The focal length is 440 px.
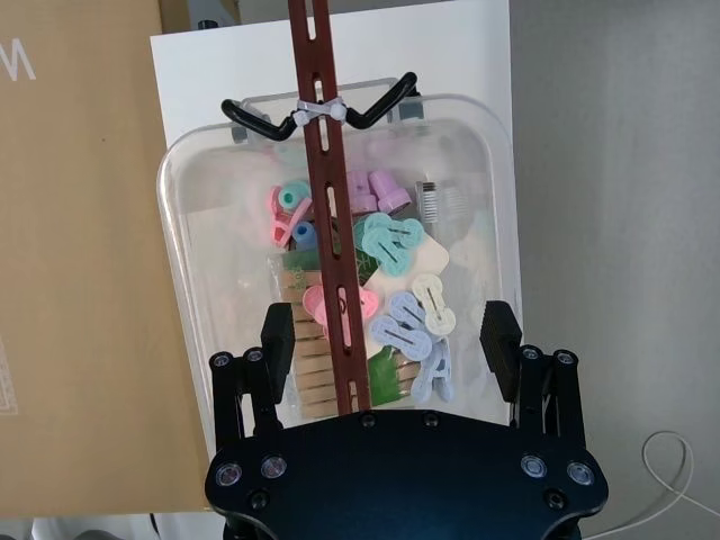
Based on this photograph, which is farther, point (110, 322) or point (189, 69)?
point (110, 322)

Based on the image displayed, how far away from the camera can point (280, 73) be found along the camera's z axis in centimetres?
37.0

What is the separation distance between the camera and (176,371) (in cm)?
46.9

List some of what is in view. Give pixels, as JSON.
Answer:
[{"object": "handle", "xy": [384, 104]}]

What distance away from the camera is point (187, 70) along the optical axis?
14.72 inches

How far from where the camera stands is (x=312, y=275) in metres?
0.372

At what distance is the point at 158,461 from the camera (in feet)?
1.602

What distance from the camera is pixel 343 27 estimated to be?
0.361 metres

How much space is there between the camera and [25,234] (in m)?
0.444

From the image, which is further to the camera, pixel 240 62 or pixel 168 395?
pixel 168 395

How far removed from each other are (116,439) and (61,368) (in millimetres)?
98

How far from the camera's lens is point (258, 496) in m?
0.104

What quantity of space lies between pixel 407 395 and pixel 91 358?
1.109 feet

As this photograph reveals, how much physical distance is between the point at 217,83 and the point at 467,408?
0.364m

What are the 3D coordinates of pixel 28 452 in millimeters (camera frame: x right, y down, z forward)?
(-369, 204, 491)

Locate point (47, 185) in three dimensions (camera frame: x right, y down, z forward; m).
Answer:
(-0.308, -0.085, 0.435)

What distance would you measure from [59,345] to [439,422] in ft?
1.596

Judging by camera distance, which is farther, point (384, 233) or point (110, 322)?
point (110, 322)
